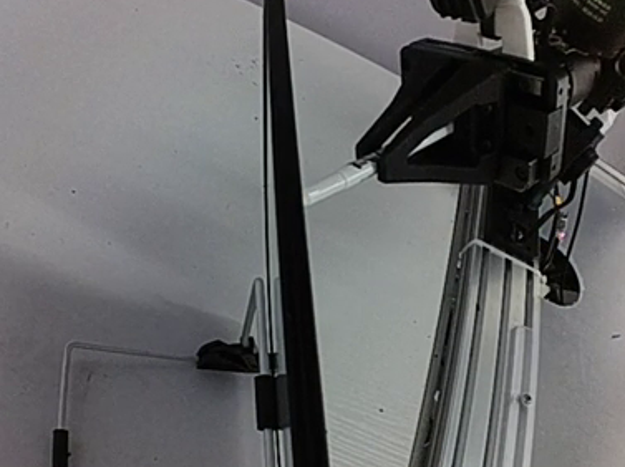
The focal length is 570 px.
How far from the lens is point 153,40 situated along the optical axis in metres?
0.62

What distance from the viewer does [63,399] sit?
35.3cm

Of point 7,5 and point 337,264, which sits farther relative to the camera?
point 7,5

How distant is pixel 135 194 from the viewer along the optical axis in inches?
18.91

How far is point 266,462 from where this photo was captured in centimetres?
37.9

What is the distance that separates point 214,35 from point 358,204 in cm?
29.0

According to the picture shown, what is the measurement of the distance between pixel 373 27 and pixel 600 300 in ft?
1.56

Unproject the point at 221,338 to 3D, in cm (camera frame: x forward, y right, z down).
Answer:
(42.8, -7.1, 8.1)

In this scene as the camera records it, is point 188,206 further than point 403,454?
Yes

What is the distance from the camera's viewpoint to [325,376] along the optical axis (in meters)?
0.44

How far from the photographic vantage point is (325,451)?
0.09 meters

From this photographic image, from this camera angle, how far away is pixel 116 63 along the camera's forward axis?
57.5cm

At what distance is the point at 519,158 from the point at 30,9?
58.5 centimetres

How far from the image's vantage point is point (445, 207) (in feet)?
2.04

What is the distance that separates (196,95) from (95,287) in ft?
0.85

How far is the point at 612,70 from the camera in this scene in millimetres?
328

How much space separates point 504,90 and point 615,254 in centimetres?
52.8

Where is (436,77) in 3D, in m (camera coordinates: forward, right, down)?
(0.283, 0.065, -0.082)

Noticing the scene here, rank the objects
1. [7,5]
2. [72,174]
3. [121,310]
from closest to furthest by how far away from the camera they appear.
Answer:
[121,310] → [72,174] → [7,5]

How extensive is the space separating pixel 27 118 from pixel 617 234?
2.468 ft

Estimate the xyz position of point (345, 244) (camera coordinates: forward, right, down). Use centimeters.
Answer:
(53.5, 3.1, 1.0)

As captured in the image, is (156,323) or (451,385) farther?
(451,385)

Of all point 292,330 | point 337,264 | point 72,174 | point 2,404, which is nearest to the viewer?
point 292,330
